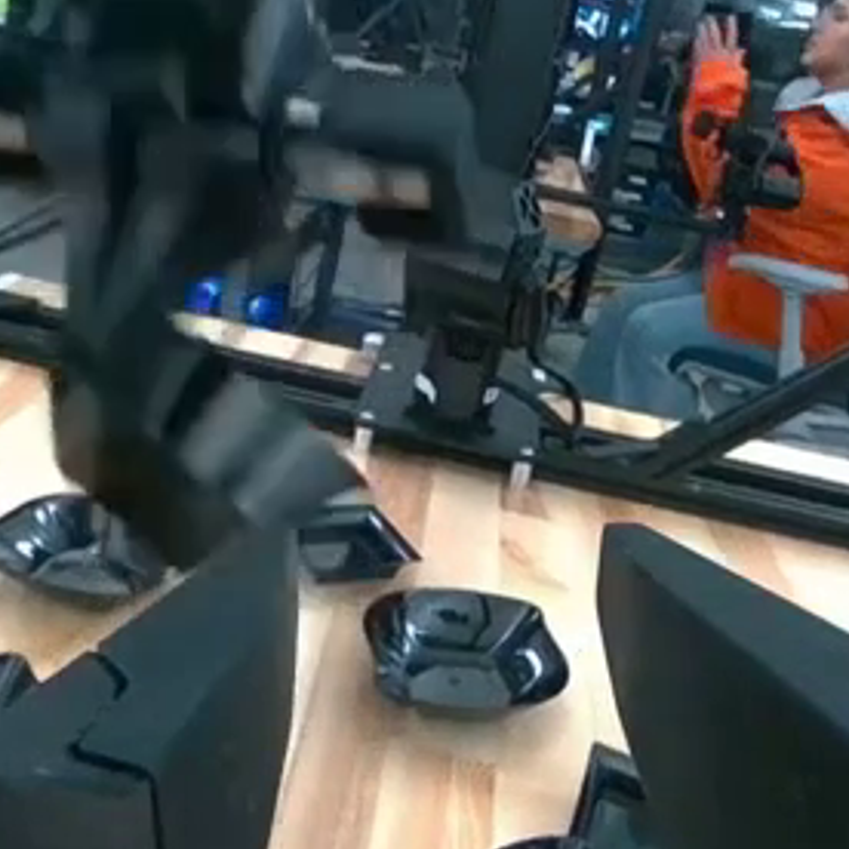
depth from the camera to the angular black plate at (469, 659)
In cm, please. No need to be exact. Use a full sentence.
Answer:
The z-distance from the camera to the angular black plate at (469, 659) is 42 centimeters.
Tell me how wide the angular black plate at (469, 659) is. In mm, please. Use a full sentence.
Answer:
The physical width of the angular black plate at (469, 659) comes out to 54 millimeters.
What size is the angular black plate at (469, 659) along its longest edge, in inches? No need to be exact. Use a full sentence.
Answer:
The longest measurement of the angular black plate at (469, 659) is around 3 inches.
